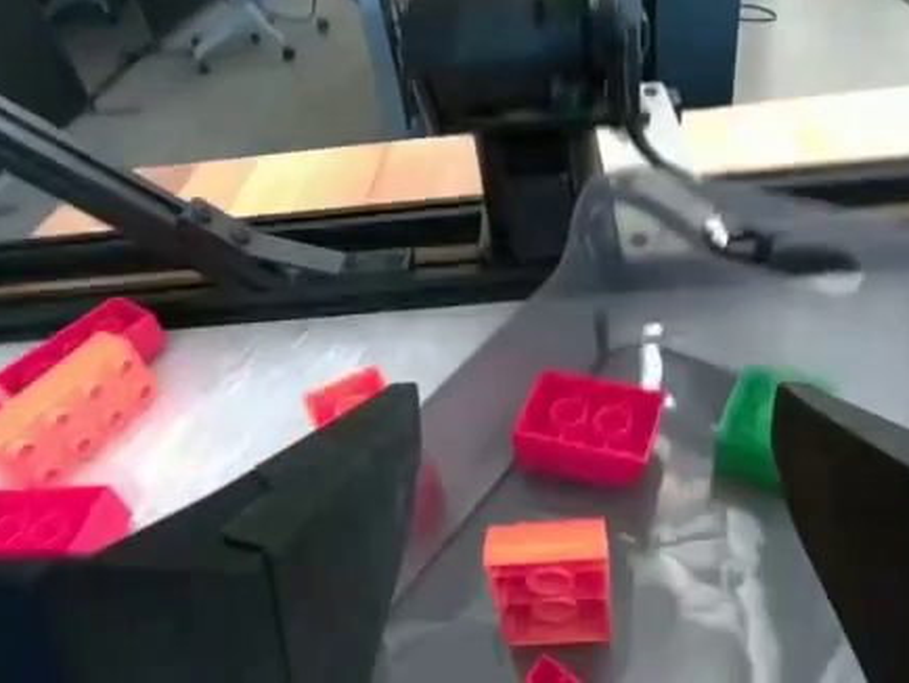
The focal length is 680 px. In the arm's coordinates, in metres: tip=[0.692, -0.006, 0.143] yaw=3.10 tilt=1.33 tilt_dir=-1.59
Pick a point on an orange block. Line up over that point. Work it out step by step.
Orange block: at (547, 568)
Spot straight below the gripper: below the image
Gap right in the image ≈ -0.013 m
Gap up in the image ≈ 0.025 m
Image right, in the arm's axes = (cos(yaw), sin(yaw)) = (cos(3.10), sin(3.10)) = (-0.999, 0.042)
Image up, in the arm's axes = (-sin(yaw), cos(yaw)) = (-0.042, -0.999)
Move = gap right * image right + gap up * image up = -0.013 * (-0.999, 0.042) + 0.025 * (-0.042, -0.999) = (0.012, -0.026) m
Target = tip + move = (0.692, -0.006) + (0.012, -0.026) = (0.704, -0.032) m
Length of the move = sqrt(0.012^2 + (-0.026)^2) = 0.029 m
Lined up already (within 0.02 m)? 0.029 >= 0.02, so no
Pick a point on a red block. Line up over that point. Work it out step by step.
Red block: at (589, 428)
Spot straight below the gripper: below the image
Gap right in the image ≈ 0.002 m
Gap up in the image ≈ 0.091 m
Image right, in the arm's axes = (cos(yaw), sin(yaw)) = (cos(3.10), sin(3.10)) = (-0.999, 0.042)
Image up, in the arm's axes = (-sin(yaw), cos(yaw)) = (-0.042, -0.999)
Move = gap right * image right + gap up * image up = 0.002 * (-0.999, 0.042) + 0.091 * (-0.042, -0.999) = (-0.006, -0.091) m
Target = tip + move = (0.692, -0.006) + (-0.006, -0.091) = (0.686, -0.097) m
Length of the move = sqrt((-0.006)^2 + (-0.091)^2) = 0.091 m
Lined up already (within 0.02 m)? 0.091 >= 0.02, so no
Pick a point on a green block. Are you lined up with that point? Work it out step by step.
Green block: at (752, 424)
Spot straight below the gripper: below the image
Gap right in the image ≈ 0.059 m
Gap up in the image ≈ 0.092 m
Image right, in the arm's axes = (cos(yaw), sin(yaw)) = (cos(3.10), sin(3.10)) = (-0.999, 0.042)
Image up, in the arm's axes = (-sin(yaw), cos(yaw)) = (-0.042, -0.999)
Move = gap right * image right + gap up * image up = 0.059 * (-0.999, 0.042) + 0.092 * (-0.042, -0.999) = (-0.063, -0.089) m
Target = tip + move = (0.692, -0.006) + (-0.063, -0.089) = (0.629, -0.095) m
Length of the move = sqrt((-0.063)^2 + (-0.089)^2) = 0.109 m
Lined up (within 0.02 m)? 0.109 >= 0.02, so no
